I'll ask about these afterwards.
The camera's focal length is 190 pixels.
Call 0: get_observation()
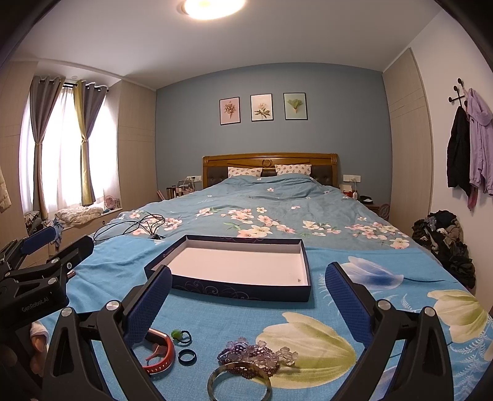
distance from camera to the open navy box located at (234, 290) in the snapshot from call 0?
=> 27.7 centimetres
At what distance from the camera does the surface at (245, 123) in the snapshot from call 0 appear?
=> 235.1 centimetres
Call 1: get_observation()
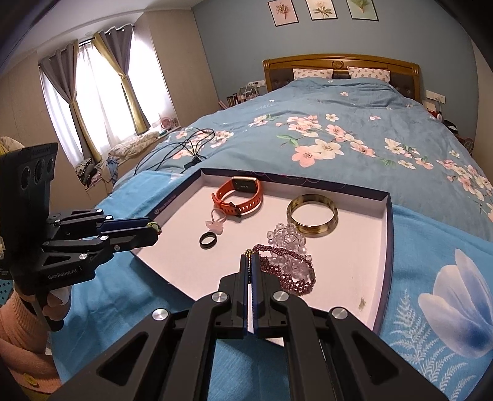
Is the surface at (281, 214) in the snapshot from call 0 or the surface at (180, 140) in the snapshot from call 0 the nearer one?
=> the surface at (281, 214) in the snapshot from call 0
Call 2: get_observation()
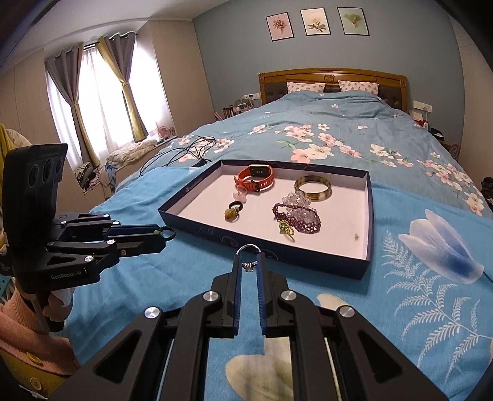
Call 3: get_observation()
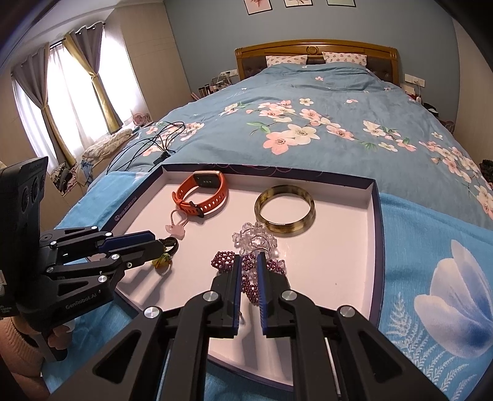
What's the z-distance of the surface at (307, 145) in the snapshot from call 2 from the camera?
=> 58.0 centimetres
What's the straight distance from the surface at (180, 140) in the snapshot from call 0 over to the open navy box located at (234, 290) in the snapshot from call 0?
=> 283.9 centimetres
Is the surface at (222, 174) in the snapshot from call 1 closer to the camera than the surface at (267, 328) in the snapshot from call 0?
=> no
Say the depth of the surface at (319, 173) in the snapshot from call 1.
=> 39.3 centimetres
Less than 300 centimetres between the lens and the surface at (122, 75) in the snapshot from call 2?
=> yes
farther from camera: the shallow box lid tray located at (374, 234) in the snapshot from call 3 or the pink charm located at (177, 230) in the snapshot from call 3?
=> the pink charm
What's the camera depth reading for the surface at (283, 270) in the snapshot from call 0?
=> 35.7 centimetres
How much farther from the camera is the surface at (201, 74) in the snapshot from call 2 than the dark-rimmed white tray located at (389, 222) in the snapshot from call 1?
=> 211.9 centimetres
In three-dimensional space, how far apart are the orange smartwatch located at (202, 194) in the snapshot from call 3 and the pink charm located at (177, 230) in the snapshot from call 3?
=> 6.4 centimetres
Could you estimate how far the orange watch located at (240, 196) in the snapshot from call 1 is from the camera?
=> 28.0 centimetres
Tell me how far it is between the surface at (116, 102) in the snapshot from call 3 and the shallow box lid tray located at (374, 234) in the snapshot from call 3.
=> 279.9 centimetres
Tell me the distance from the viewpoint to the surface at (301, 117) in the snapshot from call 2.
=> 92.6 centimetres
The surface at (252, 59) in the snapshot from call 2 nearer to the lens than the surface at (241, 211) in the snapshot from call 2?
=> no
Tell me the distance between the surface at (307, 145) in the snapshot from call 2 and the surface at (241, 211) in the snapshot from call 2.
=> 42.5 centimetres
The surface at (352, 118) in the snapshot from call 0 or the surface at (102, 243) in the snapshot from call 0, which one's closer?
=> the surface at (102, 243) in the snapshot from call 0
